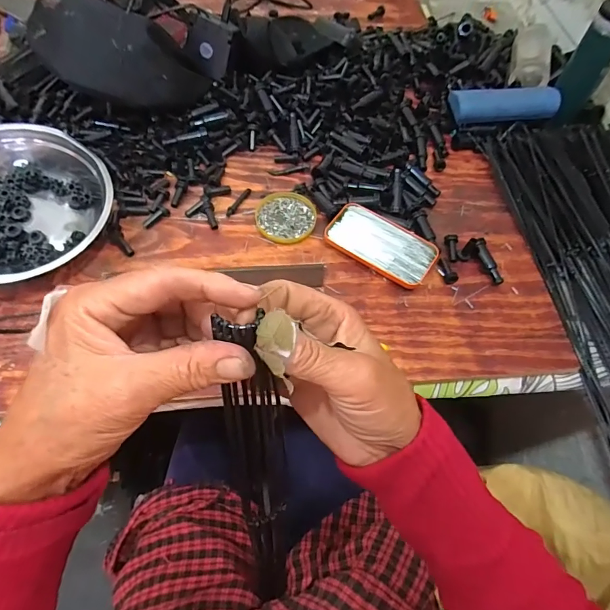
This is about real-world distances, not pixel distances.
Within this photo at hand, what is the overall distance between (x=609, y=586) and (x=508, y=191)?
576mm

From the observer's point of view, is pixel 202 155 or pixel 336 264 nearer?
pixel 336 264

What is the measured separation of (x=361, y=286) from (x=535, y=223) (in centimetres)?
29.0

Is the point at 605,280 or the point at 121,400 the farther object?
the point at 605,280

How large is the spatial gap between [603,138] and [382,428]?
2.230 feet

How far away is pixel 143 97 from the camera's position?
608 millimetres

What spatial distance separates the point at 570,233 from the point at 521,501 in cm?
40.9

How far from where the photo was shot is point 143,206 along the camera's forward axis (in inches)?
22.65

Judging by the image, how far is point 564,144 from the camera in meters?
0.64

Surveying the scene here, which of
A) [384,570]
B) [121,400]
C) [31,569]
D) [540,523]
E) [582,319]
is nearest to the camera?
[121,400]

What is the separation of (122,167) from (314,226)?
29.5 centimetres

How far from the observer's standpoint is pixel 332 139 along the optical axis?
2.107ft

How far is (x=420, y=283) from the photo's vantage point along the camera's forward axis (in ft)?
1.73

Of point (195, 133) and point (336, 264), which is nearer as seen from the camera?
point (336, 264)

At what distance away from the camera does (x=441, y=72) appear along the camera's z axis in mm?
742

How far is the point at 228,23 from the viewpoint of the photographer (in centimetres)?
62.0

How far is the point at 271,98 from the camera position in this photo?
25.23 inches

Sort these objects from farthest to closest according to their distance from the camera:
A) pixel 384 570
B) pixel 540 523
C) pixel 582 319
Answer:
pixel 540 523, pixel 582 319, pixel 384 570

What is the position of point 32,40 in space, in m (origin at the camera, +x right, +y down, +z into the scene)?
(-0.394, -0.381, 0.587)

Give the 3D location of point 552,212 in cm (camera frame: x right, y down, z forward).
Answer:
(36.6, -13.6, 60.1)

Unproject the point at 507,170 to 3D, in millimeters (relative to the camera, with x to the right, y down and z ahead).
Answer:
(317, -211, 636)

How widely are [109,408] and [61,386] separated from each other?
24 mm

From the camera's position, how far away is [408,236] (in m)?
0.56
